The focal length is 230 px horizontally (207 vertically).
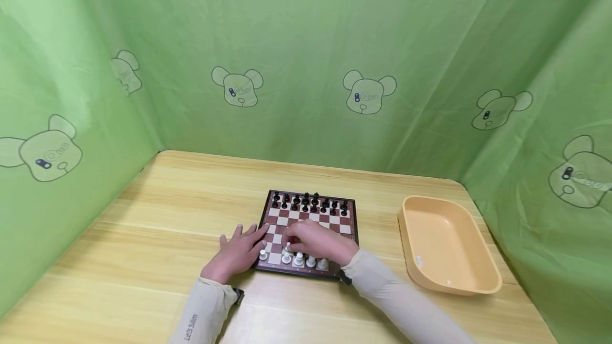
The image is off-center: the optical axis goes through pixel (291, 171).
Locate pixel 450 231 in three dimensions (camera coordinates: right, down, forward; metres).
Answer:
(0.399, 0.169, 0.581)

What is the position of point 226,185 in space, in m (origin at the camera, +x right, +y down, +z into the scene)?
(-0.196, 0.049, 0.687)

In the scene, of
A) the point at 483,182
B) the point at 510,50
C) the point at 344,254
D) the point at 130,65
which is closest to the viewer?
the point at 344,254

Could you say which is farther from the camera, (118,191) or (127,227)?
(118,191)

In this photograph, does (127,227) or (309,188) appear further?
(309,188)

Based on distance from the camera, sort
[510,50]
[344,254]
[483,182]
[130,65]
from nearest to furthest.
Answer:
[344,254] → [510,50] → [130,65] → [483,182]

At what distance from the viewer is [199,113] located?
2.165 ft

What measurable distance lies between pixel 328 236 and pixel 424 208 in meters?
0.347

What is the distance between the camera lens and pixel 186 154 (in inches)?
29.99

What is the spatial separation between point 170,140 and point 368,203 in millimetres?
660

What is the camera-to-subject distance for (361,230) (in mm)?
586

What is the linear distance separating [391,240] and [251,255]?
341mm

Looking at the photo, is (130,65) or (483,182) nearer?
(130,65)

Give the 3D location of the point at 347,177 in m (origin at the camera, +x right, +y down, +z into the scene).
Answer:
(0.180, 0.023, 0.745)

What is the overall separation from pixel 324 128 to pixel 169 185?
0.483 meters

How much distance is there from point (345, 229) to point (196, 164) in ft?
1.633

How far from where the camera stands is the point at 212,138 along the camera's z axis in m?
0.728

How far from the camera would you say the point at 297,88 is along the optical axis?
574 mm

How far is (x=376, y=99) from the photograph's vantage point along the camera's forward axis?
22.29 inches

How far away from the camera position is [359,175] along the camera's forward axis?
75.3cm

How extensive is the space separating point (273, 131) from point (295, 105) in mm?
116

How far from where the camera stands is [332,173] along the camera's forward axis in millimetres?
752

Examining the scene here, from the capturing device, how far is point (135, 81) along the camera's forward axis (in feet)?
1.990
